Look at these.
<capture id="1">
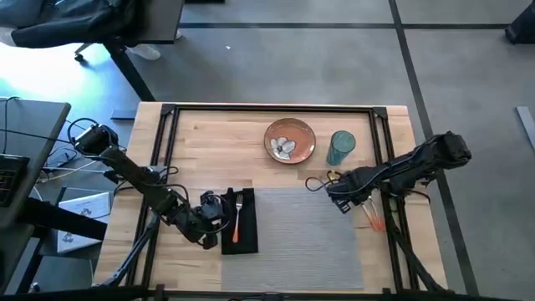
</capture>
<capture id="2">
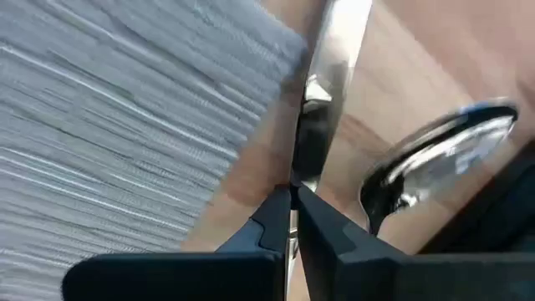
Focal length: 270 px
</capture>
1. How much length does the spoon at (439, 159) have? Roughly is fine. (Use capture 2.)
About 8 cm.
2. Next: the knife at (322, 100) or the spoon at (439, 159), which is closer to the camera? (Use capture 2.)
The knife, by the look of it.
